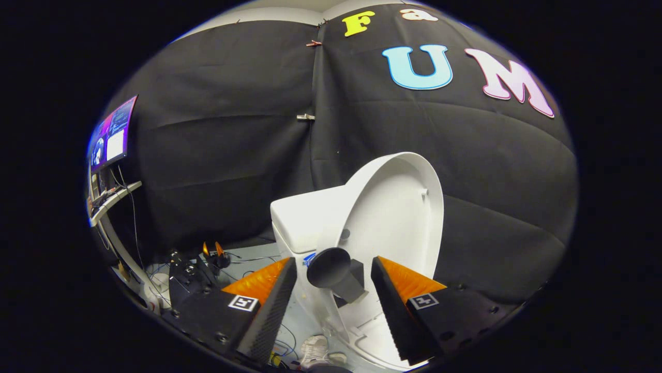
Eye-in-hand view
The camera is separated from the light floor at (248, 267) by 878 millimetres.
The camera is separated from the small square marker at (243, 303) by 59 millimetres.
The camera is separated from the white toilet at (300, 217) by 208 millimetres.
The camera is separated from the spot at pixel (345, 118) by 890 millimetres.
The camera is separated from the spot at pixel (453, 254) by 539 millimetres.
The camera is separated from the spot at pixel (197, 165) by 629 millimetres.
